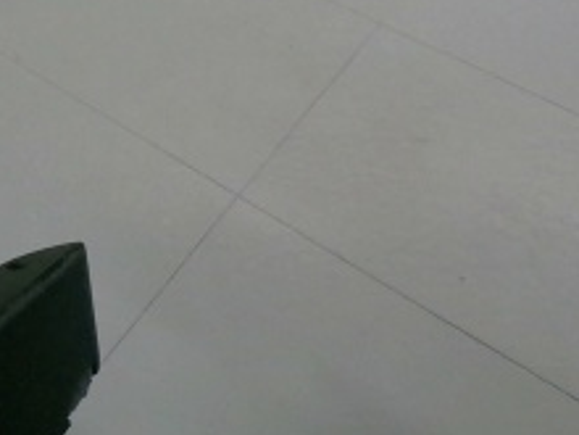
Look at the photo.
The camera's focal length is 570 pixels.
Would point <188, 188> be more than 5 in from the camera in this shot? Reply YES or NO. YES
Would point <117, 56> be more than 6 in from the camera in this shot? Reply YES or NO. YES
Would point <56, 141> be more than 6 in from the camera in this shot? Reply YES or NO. YES
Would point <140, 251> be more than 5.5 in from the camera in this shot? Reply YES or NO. YES
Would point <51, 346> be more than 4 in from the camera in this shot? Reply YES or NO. NO
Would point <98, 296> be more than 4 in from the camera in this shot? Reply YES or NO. YES
